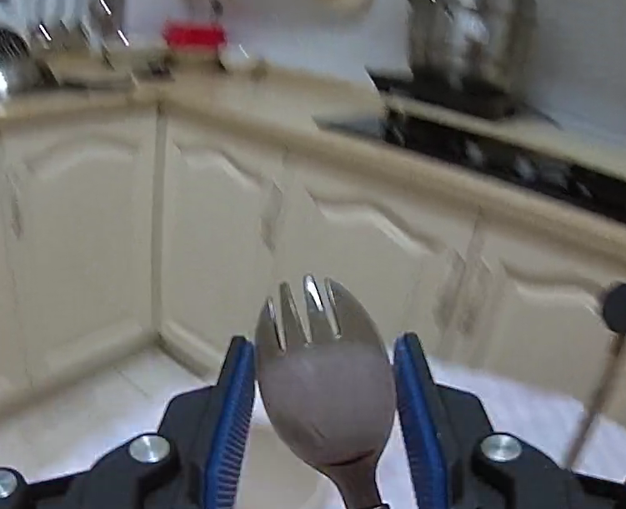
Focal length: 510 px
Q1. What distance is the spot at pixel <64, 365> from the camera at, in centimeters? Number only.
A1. 122

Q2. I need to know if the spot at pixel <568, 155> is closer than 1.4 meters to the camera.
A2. Yes.

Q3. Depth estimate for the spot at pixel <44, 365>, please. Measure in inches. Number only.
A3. 46

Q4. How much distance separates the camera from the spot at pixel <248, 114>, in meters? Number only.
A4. 1.07

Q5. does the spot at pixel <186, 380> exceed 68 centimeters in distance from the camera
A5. Yes.

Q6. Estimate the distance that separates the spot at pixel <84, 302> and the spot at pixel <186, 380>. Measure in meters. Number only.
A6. 0.39

